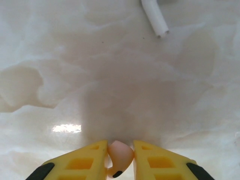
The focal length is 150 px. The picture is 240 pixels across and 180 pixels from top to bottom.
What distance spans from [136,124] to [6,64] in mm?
82

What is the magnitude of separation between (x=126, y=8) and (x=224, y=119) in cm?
8.7

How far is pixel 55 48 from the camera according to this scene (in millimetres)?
78

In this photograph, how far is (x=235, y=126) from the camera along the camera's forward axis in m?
0.092

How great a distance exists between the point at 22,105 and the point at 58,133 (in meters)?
0.027

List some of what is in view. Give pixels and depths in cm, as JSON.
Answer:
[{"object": "white earbud stem", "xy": [154, 16], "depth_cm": 6.9}, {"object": "pinkish earbud", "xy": [121, 152], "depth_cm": 8.8}]

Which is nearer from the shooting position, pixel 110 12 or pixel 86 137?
pixel 110 12

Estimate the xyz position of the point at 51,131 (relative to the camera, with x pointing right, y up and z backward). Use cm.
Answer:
(-4.3, -2.5, -9.3)

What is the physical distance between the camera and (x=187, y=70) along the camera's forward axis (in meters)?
0.082

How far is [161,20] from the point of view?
70mm

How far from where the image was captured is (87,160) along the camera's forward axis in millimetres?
71

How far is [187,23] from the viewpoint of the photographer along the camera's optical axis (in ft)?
0.245

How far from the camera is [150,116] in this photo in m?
0.090

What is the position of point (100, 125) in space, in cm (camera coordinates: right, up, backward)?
(-1.2, -2.1, -9.2)

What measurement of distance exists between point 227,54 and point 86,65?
0.254ft

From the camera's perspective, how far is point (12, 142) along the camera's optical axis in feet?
0.313

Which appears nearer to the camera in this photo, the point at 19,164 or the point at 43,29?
the point at 43,29
